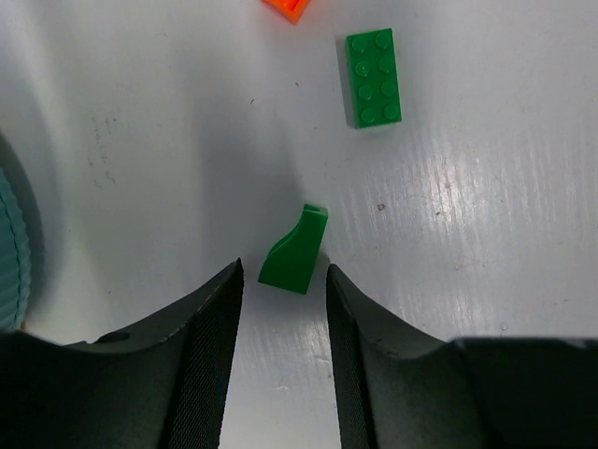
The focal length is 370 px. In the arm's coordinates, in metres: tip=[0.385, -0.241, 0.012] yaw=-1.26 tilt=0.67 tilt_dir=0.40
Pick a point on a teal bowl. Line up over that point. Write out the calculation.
Teal bowl: pixel (15, 253)
Going straight down, the gripper lands at: (283, 270)
Error right in the image ≈ -0.095 m
Error up in the image ≈ 0.012 m
Image right, in the arm's axes = (cos(yaw), sin(yaw)) = (cos(-1.26), sin(-1.26)) = (0.306, -0.952)
Image up, in the arm's axes = (-sin(yaw), cos(yaw)) = (0.952, 0.306)
Move = error right × image right + error up × image up = -0.095 × (0.306, -0.952) + 0.012 × (0.952, 0.306) = (-0.018, 0.094) m
Goal = tip + move = (0.385, -0.241) + (-0.018, 0.094) = (0.367, -0.147) m
Length of the move = √((-0.018)² + 0.094²) = 0.096 m
Already lined up (within 0.02 m)? 0.096 ≥ 0.02, so no
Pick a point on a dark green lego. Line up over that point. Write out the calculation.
Dark green lego: pixel (370, 50)
Going straight down, the gripper lands at: (283, 270)
Error right in the image ≈ 0.031 m
Error up in the image ≈ 0.083 m
Image right, in the arm's axes = (cos(yaw), sin(yaw)) = (cos(-1.26), sin(-1.26)) = (0.306, -0.952)
Image up, in the arm's axes = (-sin(yaw), cos(yaw)) = (0.952, 0.306)
Move = error right × image right + error up × image up = 0.031 × (0.306, -0.952) + 0.083 × (0.952, 0.306) = (0.089, -0.004) m
Goal = tip + move = (0.385, -0.241) + (0.089, -0.004) = (0.474, -0.245) m
Length of the move = √(0.089² + (-0.004)²) = 0.089 m
Already lined up (within 0.02 m)? 0.089 ≥ 0.02, so no
